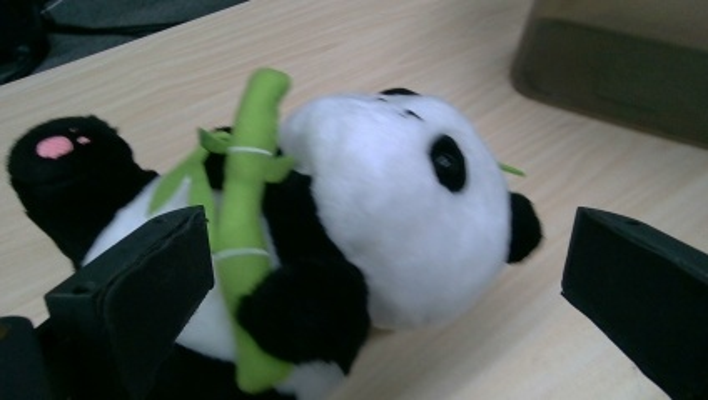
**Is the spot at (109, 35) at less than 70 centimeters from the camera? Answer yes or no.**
No.

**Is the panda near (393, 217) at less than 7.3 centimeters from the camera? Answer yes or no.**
No.

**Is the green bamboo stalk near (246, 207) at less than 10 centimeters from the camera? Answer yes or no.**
No.

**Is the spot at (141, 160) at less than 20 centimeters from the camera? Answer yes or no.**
No.

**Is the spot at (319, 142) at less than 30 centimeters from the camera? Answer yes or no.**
Yes.

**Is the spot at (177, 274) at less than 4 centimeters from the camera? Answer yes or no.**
No.

